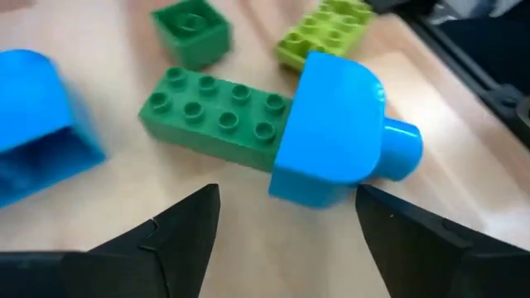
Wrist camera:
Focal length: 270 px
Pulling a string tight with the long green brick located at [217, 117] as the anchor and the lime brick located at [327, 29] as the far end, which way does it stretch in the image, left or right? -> Right
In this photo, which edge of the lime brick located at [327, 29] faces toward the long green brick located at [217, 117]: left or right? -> Left
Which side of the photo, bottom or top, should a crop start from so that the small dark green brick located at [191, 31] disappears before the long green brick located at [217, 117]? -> Top
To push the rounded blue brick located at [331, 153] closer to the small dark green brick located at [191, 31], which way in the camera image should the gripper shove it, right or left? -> Left
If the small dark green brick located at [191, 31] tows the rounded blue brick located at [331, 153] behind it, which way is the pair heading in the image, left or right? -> Left
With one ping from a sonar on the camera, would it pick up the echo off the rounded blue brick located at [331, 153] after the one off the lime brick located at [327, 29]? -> No
